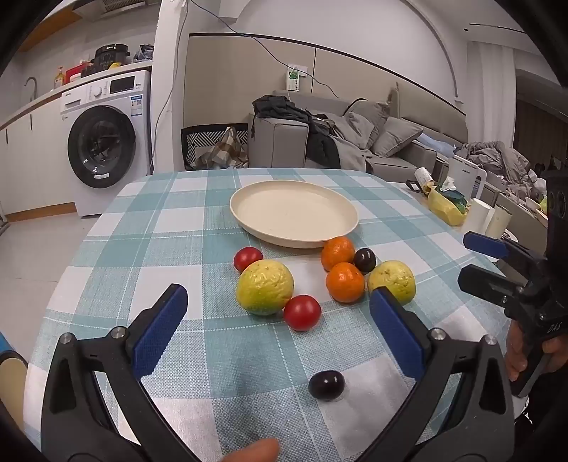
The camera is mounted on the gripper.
pixel of the red tomato: <301, 311>
d(the dark plum at <326, 385>, the point at <270, 157>): 104 centimeters
cream plate pixel: <249, 199>
the checked tablecloth at <159, 219> camera range: 31 centimeters
